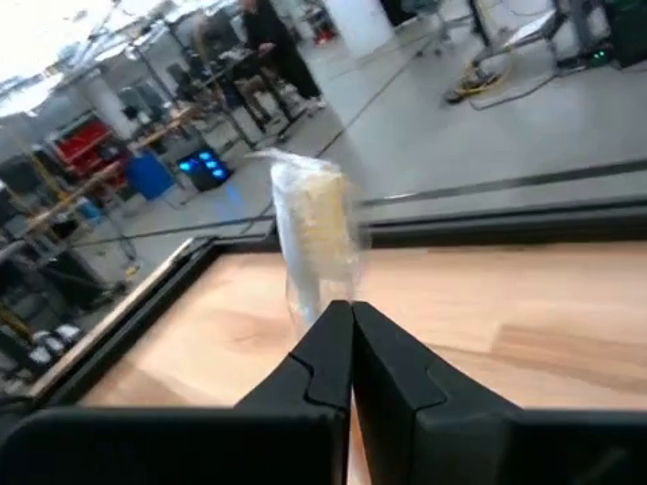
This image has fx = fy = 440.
distance camera the surface at 221,384
a: 2.0 ft
b: 1.2 ft
c: 0.7 ft
b
Estimate the distance from the camera to the surface at 182,324.
a: 1.0 ft
b: 0.6 ft
c: 1.7 ft
d: 2.9 ft
c
How far into the scene is the surface at 179,65, counting from the camera?
a: 35.1 ft
b: 72.8 ft
c: 17.0 ft
c
What's the spatial distance between the surface at 179,65 and the surface at 413,134?
a: 5.0 ft
b: 7.4 ft
c: 11.1 ft
c
which of the surface at 413,134 and the surface at 96,305 does the camera see from farther away
a: the surface at 413,134
b: the surface at 96,305
b
